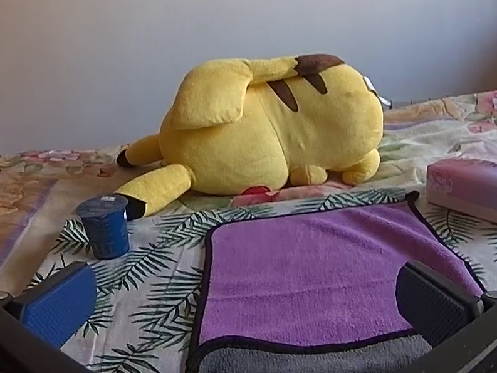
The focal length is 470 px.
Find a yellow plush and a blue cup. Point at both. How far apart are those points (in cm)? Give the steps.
Yellow plush: at (277, 125), depth ≈ 74.7 cm
Blue cup: at (104, 225), depth ≈ 53.2 cm
Difference in the image plane ≈ 25.3 cm
Depth difference = 74.7 − 53.2 = 21.5 cm
Total distance = √(difference in the image plane² + depth difference²) = √(25.3² + 21.5²) = 33.2 cm
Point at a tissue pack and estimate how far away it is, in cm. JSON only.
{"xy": [486, 191], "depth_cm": 52.4}
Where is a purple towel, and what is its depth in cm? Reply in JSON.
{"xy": [308, 269], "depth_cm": 48.4}
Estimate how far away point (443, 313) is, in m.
0.105
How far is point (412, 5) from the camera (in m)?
1.648
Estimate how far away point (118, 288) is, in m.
0.487
